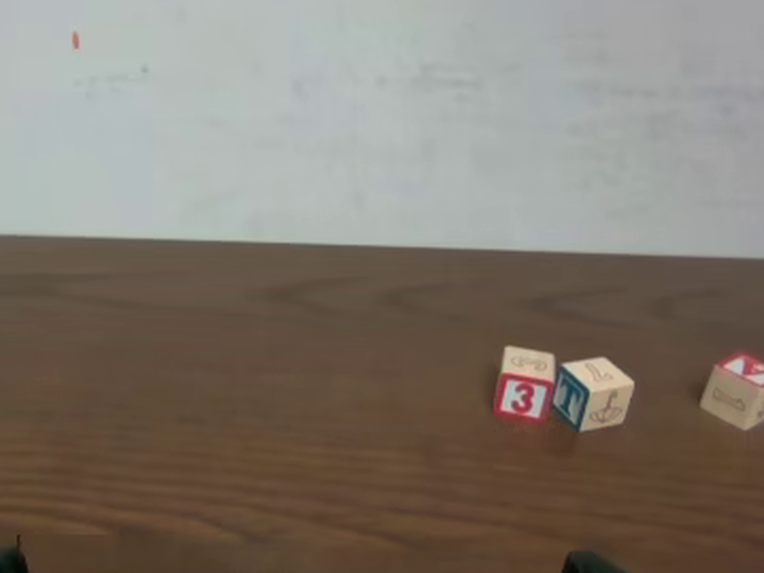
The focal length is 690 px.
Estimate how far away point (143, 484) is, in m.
0.353
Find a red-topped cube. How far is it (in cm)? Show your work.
Location: (743, 386)
Opposite edges: (730, 423), (756, 360)
Apparent size = √((756 − 730)² + (423 − 360)²) = 68 px
Physical size ≈ 3.9 cm
Distance from the camera = focal length × physical size / apparent size = 690 × 3.9 / 68 = 39.6 cm
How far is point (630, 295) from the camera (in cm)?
54.2
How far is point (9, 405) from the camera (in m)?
0.409
